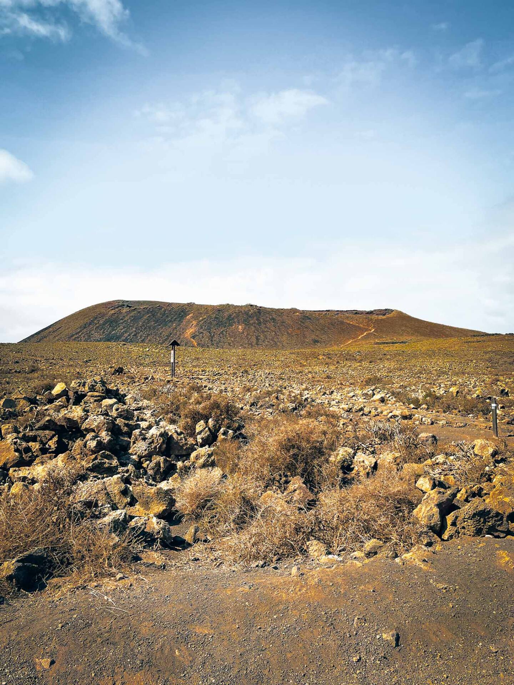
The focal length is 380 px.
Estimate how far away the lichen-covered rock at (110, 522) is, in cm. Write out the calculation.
Endpoints: (96, 522), (128, 521)
Real size ~ 34.7 cm
Size in the image = sqrt((128 - 96)**2 + (522 - 521)**2) = 32 px
Distance = focal length * real size / size in the image = 380 * 34.7 / 32 = 412.1 cm
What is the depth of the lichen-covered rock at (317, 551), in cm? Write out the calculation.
Endpoints: (306, 549), (327, 549)
Real size ~ 22.6 cm
Size in the image = 327 - 306 = 21 px
Distance = focal length * real size / size in the image = 380 * 22.6 / 21 = 409.0 cm
